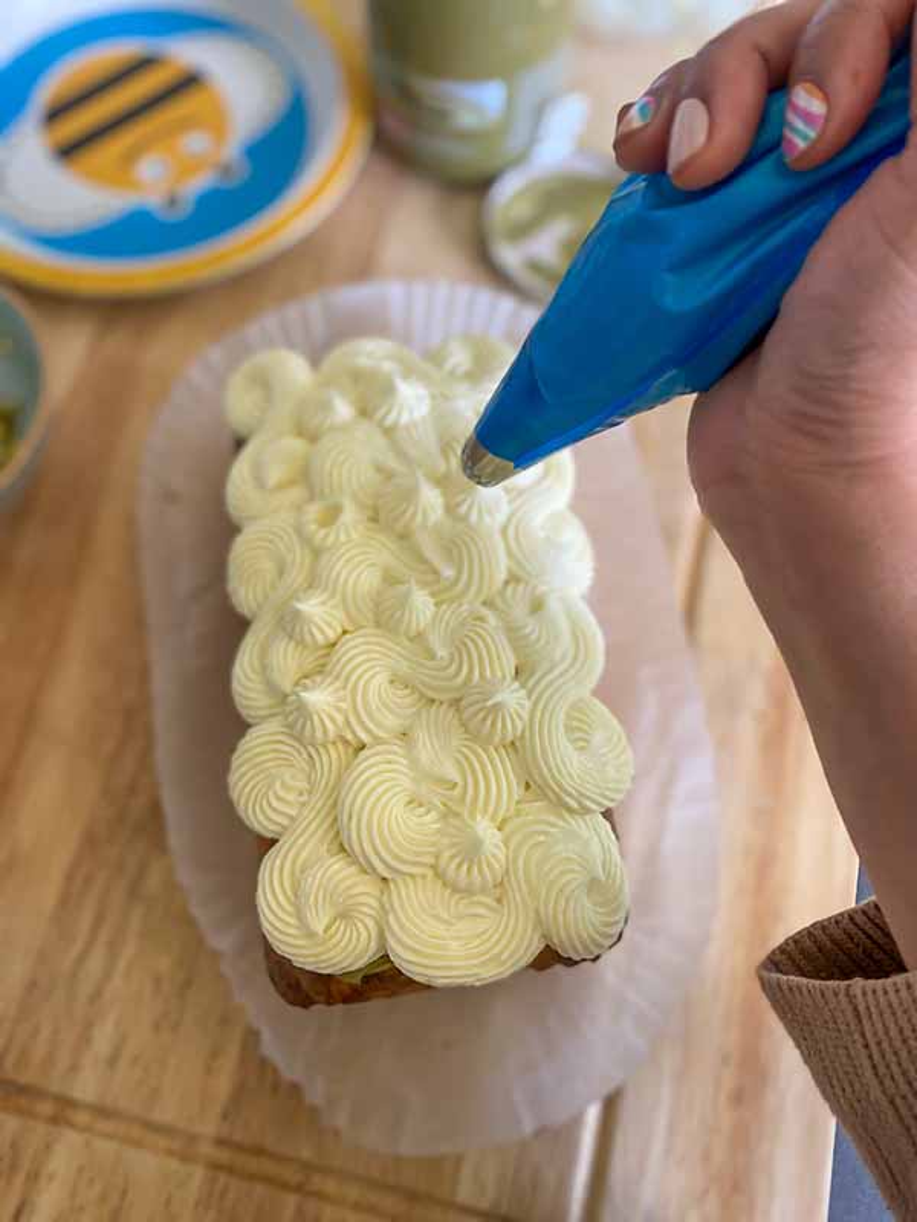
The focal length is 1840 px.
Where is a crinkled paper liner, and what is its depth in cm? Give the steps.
Location: (213, 856)
Opposite edges: (286, 306), (537, 1125)
Apparent size = √((537 − 286)² + (1125 − 306)²) = 857 px
Actual size ≈ 25.3 cm
Depth = focal length × actual size / apparent size = 1840 × 25.3 / 857 = 54.3 cm
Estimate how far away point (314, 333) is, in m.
0.613
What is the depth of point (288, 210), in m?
0.635
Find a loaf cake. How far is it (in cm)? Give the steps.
Location: (414, 682)
Opposite edges: (359, 342), (460, 984)
Apparent size = √((460 − 359)² + (984 − 342)²) = 650 px
Actual size ≈ 17.8 cm
Depth = focal length × actual size / apparent size = 1840 × 17.8 / 650 = 50.4 cm
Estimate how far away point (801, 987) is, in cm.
43.4
